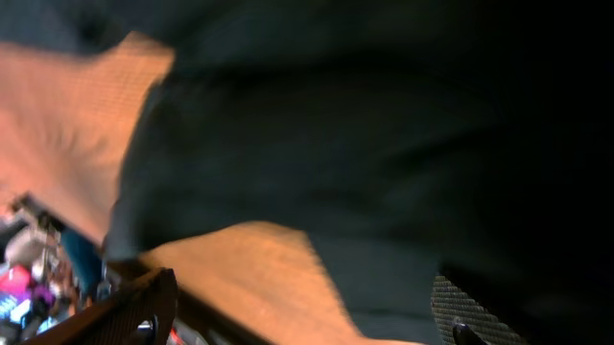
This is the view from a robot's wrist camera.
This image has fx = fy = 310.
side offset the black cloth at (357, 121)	1.5 centimeters right
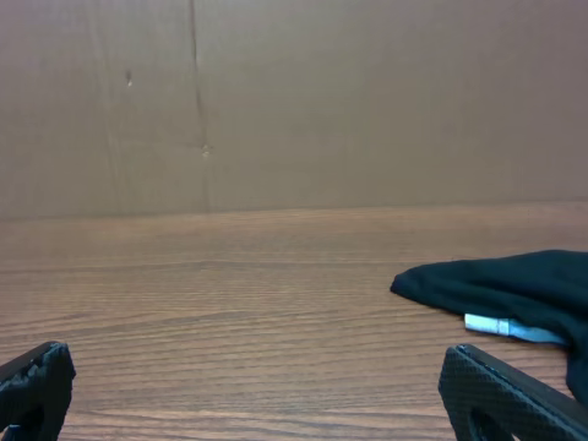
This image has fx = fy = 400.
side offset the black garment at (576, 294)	28.2 centimeters right
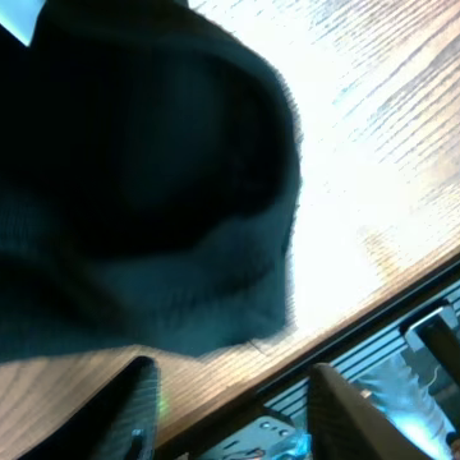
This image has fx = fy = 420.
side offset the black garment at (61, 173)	6.5 centimeters left
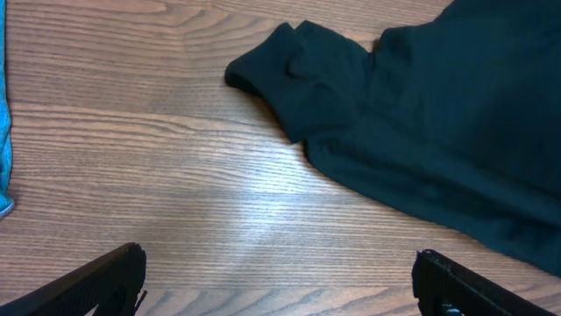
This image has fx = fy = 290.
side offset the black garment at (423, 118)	16.5 centimeters right
